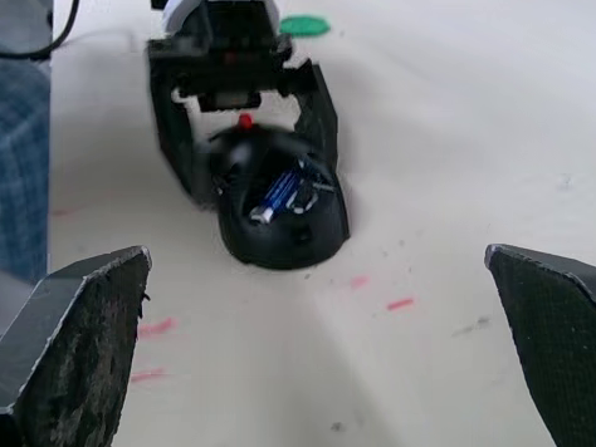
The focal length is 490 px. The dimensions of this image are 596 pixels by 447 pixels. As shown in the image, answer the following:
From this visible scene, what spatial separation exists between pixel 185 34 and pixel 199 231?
102 millimetres

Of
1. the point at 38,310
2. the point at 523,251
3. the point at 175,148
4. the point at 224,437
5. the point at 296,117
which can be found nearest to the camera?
the point at 38,310

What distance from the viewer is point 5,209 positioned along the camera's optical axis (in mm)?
632

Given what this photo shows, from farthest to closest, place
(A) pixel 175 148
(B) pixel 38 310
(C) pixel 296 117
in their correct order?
(C) pixel 296 117, (A) pixel 175 148, (B) pixel 38 310

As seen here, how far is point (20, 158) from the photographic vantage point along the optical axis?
614mm

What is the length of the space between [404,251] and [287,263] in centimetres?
5.4

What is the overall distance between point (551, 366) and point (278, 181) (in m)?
0.16

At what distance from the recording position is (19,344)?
0.196 ft

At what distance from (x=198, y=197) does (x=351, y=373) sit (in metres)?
0.11

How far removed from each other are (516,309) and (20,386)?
0.271 feet

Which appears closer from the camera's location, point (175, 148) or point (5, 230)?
point (175, 148)

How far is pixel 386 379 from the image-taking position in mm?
174

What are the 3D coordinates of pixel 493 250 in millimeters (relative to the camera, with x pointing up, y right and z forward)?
(-5, 40, 103)

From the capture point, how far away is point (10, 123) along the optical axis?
0.59 metres

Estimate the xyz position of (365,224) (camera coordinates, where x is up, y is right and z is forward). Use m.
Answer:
(0.000, 0.032, 0.243)

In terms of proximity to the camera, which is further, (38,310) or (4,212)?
(4,212)

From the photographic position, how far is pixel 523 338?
9.1 centimetres

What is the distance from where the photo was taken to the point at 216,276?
214mm

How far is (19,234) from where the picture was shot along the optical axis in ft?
2.17

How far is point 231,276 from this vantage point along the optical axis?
0.21m

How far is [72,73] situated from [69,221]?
182mm

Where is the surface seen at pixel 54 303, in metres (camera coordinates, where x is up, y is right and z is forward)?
(-0.011, -0.034, 0.066)

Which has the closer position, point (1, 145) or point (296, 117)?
point (296, 117)
